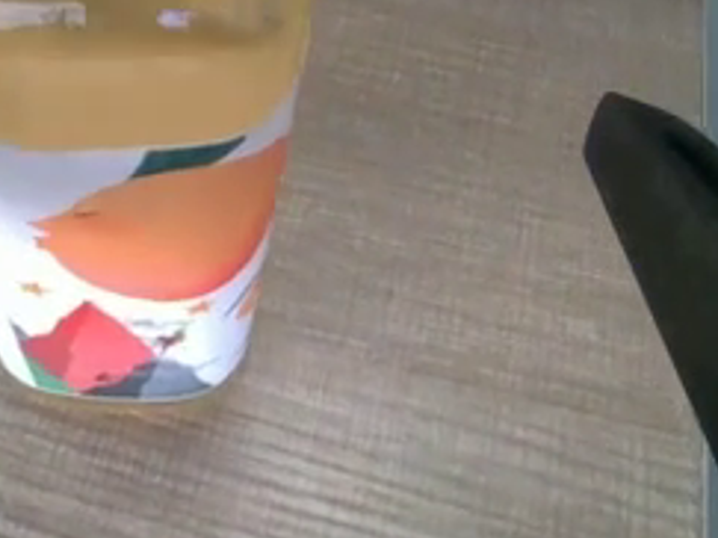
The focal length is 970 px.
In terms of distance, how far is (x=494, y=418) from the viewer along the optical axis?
243 millimetres

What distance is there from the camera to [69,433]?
0.727 feet

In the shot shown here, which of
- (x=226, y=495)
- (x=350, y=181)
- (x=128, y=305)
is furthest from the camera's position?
(x=350, y=181)

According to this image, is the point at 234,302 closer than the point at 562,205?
Yes

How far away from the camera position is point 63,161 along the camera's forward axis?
117 mm

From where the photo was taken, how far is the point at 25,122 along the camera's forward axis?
0.111 m

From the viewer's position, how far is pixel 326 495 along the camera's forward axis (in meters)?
0.227

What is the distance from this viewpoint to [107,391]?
0.672 feet

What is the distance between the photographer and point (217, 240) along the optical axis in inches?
5.82

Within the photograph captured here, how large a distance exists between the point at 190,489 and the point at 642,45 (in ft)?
0.613

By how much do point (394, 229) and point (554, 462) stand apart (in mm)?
68

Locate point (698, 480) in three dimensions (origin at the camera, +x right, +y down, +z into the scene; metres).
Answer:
(0.074, 0.046, 0.244)

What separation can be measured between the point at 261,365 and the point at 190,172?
11.9 cm

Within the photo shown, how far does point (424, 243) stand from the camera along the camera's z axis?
0.262 m

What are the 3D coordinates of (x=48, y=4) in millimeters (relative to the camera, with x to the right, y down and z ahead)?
(-34, -29, 101)

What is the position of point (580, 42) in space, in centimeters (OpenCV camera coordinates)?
(6.4, -6.8, 30.3)

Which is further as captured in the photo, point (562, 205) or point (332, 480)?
point (562, 205)

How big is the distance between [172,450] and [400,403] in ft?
0.180

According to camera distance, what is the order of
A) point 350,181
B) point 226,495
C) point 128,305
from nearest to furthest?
point 128,305, point 226,495, point 350,181

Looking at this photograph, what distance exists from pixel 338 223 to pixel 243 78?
5.80 inches

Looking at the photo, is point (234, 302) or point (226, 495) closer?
point (234, 302)

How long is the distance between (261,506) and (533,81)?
0.482ft

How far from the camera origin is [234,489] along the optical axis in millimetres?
224
